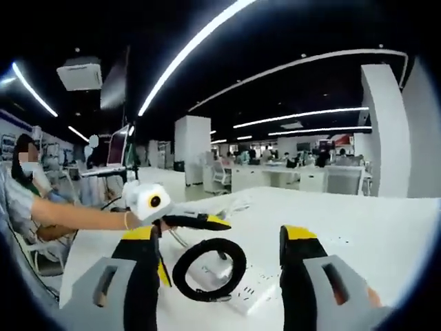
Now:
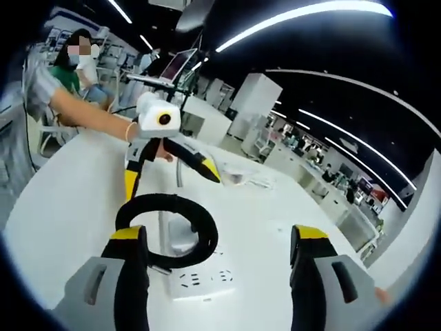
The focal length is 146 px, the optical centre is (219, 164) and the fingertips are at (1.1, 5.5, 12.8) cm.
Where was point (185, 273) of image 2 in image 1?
[239, 291]
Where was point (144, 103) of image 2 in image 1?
[131, 195]
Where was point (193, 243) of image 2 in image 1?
[230, 264]
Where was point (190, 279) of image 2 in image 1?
[246, 292]
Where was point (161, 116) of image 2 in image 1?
[151, 200]
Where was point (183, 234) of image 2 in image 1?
[221, 265]
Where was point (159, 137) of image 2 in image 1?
[158, 218]
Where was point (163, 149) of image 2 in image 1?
[166, 225]
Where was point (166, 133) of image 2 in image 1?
[162, 212]
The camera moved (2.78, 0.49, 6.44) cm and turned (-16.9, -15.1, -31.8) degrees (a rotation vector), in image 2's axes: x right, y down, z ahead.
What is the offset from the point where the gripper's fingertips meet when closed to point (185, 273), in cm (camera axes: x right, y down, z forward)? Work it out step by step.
Same point in image 1: (239, 291)
Lens distortion: too large to triangulate
Depth by eye ≈ 14.5 cm
Right of the camera ≈ -4.4 cm
Down from the camera ≈ 13.9 cm
From the fingertips = (right, down, depth) − fingertips = (-4.4, 13.9, 14.5) − (1.1, 5.5, 12.8) = (-5.5, 8.4, 1.7) cm
Would the fingertips close on that exact spot? no
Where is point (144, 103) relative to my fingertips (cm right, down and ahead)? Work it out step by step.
Same point in image 1: (131, 195)
Lens distortion: too large to triangulate
Depth by eye ≈ 22.9 cm
Right of the camera ≈ -14.0 cm
Down from the camera ≈ -11.4 cm
From the fingertips = (right, down, depth) − fingertips = (-14.0, -11.4, 22.9) − (1.1, 5.5, 12.8) = (-15.1, -16.9, 10.1) cm
Would the fingertips close on that exact spot? no
